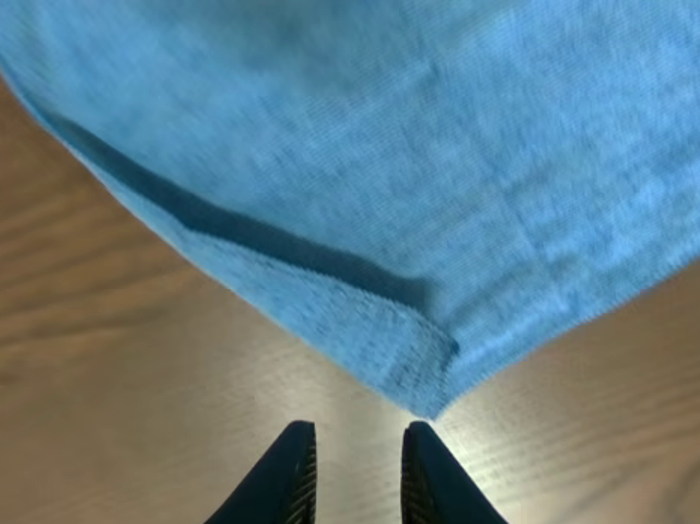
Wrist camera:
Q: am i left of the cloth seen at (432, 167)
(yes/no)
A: Yes
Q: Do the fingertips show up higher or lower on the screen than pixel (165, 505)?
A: Higher.
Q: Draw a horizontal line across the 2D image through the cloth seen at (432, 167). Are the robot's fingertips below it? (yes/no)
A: Yes.
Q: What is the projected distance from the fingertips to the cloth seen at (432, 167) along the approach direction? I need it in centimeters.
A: About 14.3 centimeters.
